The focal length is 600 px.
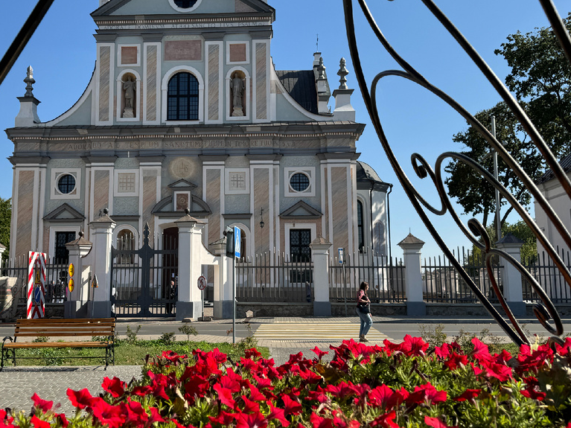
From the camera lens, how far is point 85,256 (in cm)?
1891

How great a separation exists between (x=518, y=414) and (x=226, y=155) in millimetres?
25078

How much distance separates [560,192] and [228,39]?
16261mm

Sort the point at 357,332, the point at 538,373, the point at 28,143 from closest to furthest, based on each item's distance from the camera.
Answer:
the point at 538,373 → the point at 357,332 → the point at 28,143

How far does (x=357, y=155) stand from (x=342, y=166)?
0.90 metres

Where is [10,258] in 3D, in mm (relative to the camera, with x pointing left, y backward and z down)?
(11488, -24136, 1879)

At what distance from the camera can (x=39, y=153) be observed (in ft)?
87.0

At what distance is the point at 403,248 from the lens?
2076cm

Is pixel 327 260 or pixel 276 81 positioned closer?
pixel 327 260

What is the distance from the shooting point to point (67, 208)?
85.7 feet

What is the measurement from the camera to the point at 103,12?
91.3 feet

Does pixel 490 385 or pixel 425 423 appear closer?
pixel 425 423

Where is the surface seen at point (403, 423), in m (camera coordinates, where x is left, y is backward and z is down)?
(-0.44, -2.36, 0.79)

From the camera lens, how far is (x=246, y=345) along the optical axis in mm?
10063

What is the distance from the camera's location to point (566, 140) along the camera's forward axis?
33.5 m

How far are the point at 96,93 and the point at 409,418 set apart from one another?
91.0ft

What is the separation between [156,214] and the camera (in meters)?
26.3

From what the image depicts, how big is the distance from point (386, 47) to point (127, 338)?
11336 mm

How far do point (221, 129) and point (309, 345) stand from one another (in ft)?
55.9

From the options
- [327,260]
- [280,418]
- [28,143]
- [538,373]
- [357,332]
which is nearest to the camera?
[280,418]

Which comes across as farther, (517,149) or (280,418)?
(517,149)

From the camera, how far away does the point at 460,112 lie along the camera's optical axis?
261 centimetres

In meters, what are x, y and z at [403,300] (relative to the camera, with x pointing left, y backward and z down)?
(-3.96, -20.89, 2.91)
